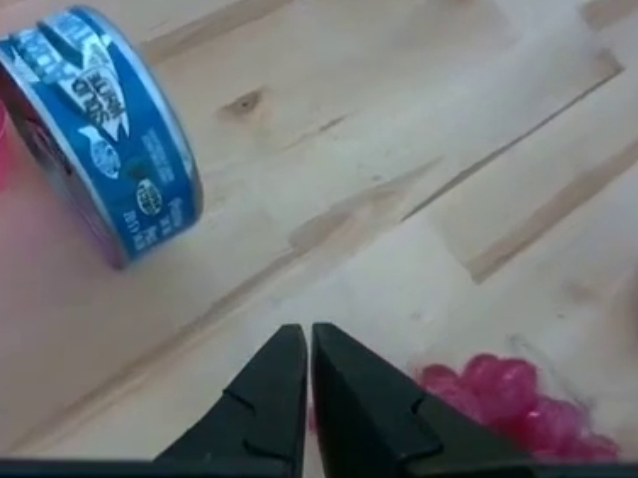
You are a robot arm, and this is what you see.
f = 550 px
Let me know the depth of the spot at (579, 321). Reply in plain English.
About 273 mm.

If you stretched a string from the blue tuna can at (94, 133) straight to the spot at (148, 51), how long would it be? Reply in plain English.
My estimate is 114 mm.

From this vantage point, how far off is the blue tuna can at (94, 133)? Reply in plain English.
Roughly 144 mm from the viewpoint.

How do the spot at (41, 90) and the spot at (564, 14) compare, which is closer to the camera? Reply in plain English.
The spot at (41, 90) sits closer.

